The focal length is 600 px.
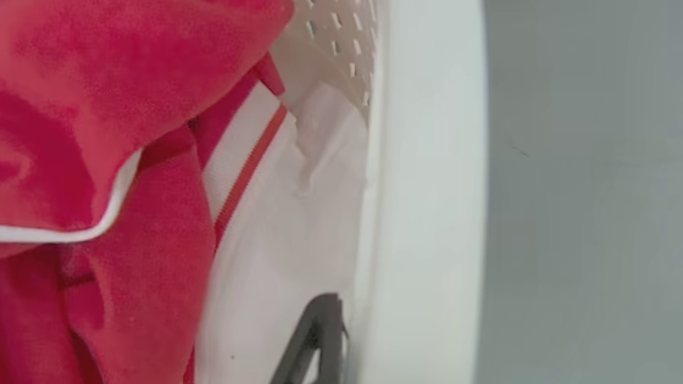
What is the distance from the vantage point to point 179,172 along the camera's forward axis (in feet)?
0.485

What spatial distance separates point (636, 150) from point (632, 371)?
0.075 metres

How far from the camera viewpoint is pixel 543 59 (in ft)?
0.681

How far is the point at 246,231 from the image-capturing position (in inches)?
6.23

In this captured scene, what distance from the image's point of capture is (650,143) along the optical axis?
0.661 feet

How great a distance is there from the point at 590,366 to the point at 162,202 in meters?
0.151

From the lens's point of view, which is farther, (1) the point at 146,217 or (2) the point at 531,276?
(2) the point at 531,276

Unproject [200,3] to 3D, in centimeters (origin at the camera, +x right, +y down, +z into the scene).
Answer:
(-2.9, -4.0, 12.9)

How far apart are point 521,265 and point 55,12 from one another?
0.521 ft

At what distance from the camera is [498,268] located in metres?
0.208

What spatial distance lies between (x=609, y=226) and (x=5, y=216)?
7.00 inches

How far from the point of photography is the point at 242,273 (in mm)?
159

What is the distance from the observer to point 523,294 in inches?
8.11

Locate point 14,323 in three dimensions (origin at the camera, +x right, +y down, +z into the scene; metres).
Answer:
(-0.075, 0.031, 0.140)

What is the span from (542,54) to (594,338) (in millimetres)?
99

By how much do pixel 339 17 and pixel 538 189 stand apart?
0.329ft

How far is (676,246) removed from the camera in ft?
0.653

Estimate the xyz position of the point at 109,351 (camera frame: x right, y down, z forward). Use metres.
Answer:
(-0.055, 0.038, 0.144)

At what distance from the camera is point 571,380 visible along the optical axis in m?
0.203
